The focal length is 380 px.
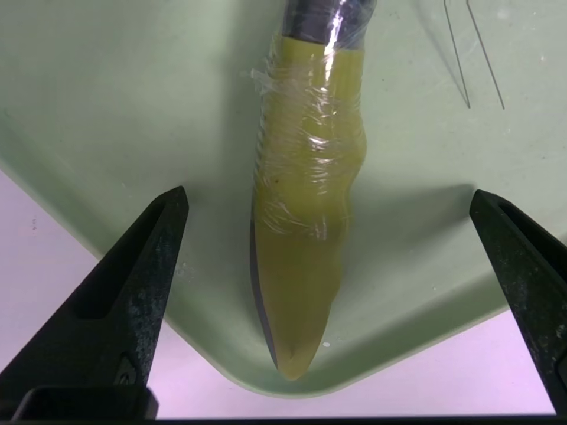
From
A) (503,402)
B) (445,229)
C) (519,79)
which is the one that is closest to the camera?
(519,79)

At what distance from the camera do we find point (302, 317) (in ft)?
0.383

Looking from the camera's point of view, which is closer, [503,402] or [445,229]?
[445,229]

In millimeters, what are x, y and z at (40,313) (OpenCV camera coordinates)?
(-98, 41, 157)

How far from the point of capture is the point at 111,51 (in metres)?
0.112

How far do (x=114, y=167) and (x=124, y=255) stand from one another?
4.7cm

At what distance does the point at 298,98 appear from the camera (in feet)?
0.279

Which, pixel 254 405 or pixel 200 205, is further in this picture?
pixel 254 405

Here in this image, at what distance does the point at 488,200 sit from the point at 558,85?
4.1 centimetres

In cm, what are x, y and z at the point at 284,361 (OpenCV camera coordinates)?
(0.0, 4.9, 12.6)

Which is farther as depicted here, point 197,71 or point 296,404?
point 296,404

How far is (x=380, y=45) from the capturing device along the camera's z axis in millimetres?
107

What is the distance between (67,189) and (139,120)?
0.119 feet

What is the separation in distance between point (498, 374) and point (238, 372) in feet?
0.371

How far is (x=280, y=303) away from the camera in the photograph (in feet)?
0.372

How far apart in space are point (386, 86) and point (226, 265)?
0.083 m

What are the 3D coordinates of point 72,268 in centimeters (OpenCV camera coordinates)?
(-8.0, 2.1, 14.7)

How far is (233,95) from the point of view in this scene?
116 millimetres

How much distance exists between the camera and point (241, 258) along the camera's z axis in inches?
5.52

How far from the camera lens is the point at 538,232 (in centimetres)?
9.3

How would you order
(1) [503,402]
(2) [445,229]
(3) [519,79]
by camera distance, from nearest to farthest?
(3) [519,79] < (2) [445,229] < (1) [503,402]

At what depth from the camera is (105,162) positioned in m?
0.126

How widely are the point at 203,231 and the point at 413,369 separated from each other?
0.109 meters
